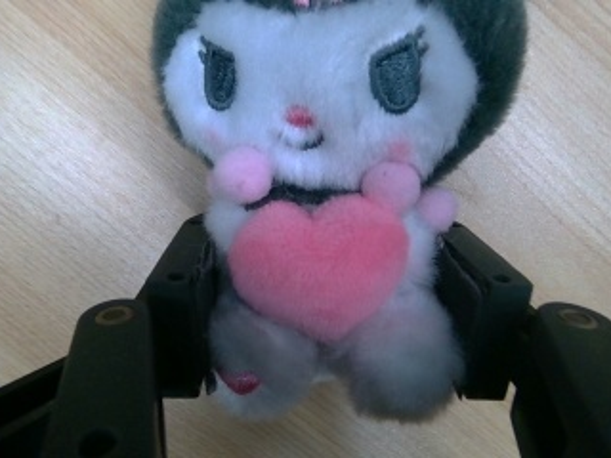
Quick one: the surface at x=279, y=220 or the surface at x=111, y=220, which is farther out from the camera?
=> the surface at x=111, y=220
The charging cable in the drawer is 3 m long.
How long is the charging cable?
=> 3 m long.
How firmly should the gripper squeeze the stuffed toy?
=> Gently, since it is soft.
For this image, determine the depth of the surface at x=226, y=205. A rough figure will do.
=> 3 in
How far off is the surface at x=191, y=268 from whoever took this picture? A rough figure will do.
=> 3 in
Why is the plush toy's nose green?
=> The plush toy's nose isn't green; it is a pinkish red.
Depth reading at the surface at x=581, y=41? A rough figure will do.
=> 5 in
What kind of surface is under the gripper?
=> It is a light surface with a wood grain.
